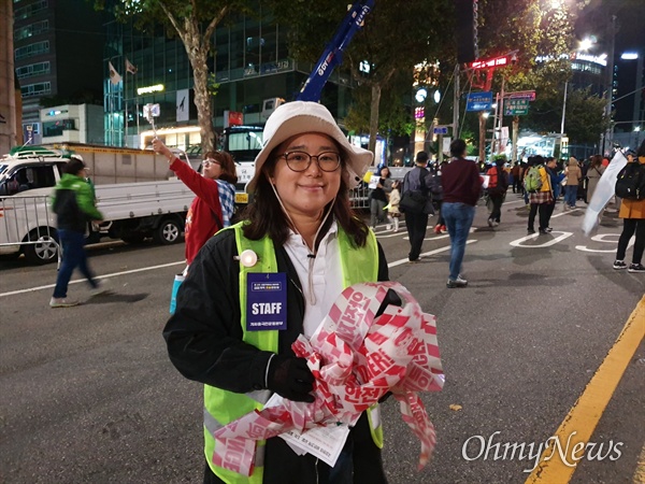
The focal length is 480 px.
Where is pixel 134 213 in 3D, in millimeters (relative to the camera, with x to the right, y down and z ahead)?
(-4075, -619, 10477)

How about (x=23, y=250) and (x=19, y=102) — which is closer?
(x=23, y=250)

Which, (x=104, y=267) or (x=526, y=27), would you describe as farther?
(x=526, y=27)

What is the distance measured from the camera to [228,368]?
1397 millimetres

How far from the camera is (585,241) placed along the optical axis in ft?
33.5

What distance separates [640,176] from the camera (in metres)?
6.86

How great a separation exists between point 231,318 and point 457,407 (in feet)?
7.53

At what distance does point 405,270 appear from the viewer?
25.4 feet

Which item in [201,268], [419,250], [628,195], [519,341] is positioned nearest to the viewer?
[201,268]

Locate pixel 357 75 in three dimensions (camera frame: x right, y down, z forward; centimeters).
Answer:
(147, -699, 2031)

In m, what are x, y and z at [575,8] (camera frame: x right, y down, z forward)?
(15.02, -13.87, 28.61)

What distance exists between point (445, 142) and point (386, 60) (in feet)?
31.8

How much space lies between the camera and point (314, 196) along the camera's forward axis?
5.39ft

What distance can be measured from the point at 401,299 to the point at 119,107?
5155 cm

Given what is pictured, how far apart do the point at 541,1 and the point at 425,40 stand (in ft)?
35.5

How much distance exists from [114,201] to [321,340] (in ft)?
32.5

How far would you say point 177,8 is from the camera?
46.9 ft

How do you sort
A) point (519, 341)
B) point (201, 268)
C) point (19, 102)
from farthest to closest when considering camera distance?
point (19, 102) > point (519, 341) > point (201, 268)

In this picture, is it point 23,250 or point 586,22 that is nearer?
point 23,250

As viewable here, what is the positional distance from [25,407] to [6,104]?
14.1 m

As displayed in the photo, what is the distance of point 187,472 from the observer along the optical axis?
8.57 feet

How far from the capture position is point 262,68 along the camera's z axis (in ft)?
114

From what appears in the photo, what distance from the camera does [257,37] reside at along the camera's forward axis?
34969 millimetres
